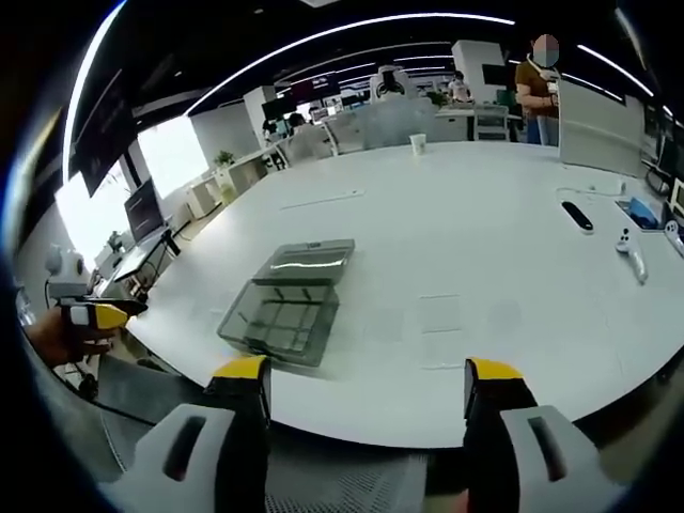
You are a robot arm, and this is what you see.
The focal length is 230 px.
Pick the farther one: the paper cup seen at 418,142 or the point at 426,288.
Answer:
The paper cup seen at 418,142
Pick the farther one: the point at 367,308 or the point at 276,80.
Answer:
The point at 276,80
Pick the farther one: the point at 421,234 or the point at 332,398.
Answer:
The point at 421,234
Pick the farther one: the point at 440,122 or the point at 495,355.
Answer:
The point at 440,122
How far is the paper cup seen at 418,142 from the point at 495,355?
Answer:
About 0.863 m
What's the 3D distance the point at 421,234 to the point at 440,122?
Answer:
About 2.633 m
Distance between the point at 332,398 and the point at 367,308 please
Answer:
About 0.134 m
